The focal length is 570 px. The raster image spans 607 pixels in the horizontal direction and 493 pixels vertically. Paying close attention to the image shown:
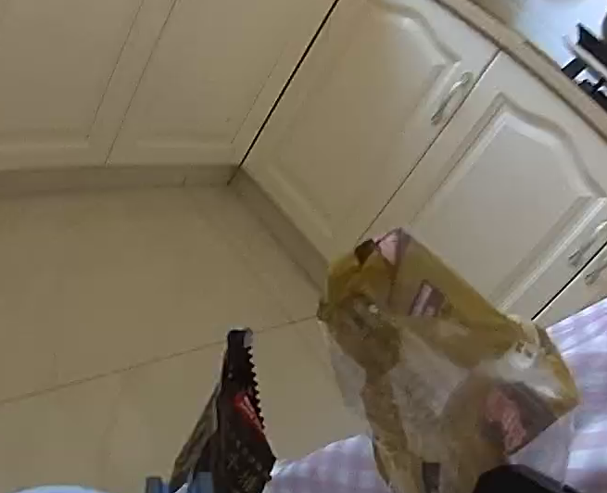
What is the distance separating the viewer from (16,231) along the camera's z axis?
1.049m

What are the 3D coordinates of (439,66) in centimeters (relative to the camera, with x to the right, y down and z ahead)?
(31.1, -39.9, 119.7)

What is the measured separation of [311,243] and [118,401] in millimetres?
713

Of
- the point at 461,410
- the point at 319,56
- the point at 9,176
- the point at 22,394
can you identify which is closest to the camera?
the point at 461,410

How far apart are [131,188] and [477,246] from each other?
823 millimetres

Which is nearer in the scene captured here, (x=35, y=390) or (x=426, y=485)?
(x=426, y=485)

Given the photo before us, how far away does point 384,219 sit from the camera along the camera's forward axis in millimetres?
1329

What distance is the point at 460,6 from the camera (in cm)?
114.0

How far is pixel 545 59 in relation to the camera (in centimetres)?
104.4

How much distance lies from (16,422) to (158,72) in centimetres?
76.0

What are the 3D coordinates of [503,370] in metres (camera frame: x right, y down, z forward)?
(0.054, 0.030, 0.141)

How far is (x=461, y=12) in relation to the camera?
1140mm

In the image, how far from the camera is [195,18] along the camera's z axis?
1104 mm

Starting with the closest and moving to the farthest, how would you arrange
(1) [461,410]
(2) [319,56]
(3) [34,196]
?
(1) [461,410], (3) [34,196], (2) [319,56]

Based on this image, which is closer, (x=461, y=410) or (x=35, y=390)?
(x=461, y=410)

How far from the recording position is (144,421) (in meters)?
0.894

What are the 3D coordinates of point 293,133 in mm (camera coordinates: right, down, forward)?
(-19, -292, 1470)

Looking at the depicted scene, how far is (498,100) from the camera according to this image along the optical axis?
112.3 centimetres

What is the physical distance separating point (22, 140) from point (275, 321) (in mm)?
675

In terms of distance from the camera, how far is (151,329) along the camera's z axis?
1.062 metres

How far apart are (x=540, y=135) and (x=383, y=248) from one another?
1.056 meters

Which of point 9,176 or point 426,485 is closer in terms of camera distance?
point 426,485

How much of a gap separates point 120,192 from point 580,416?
121.6 cm
